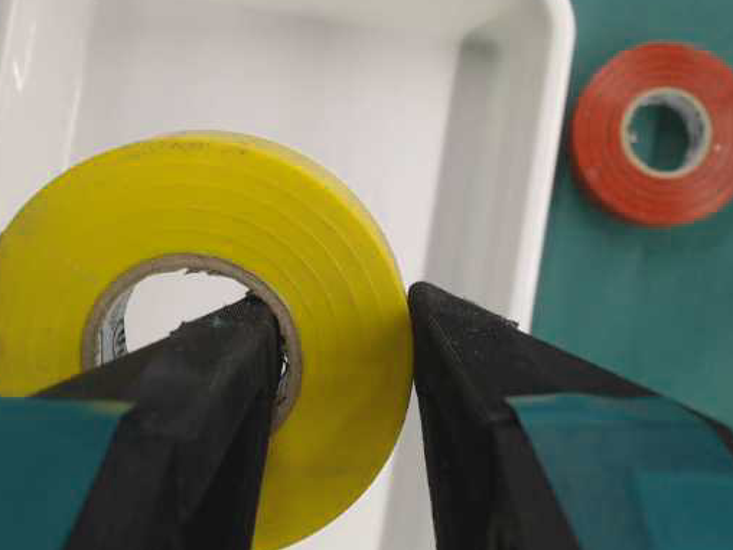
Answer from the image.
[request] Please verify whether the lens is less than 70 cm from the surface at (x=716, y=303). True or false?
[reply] true
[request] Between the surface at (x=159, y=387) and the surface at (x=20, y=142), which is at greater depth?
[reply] the surface at (x=20, y=142)
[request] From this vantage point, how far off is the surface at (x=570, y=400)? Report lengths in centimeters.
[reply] 9.4 cm
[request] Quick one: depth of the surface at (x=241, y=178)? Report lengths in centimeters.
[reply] 14.3 cm
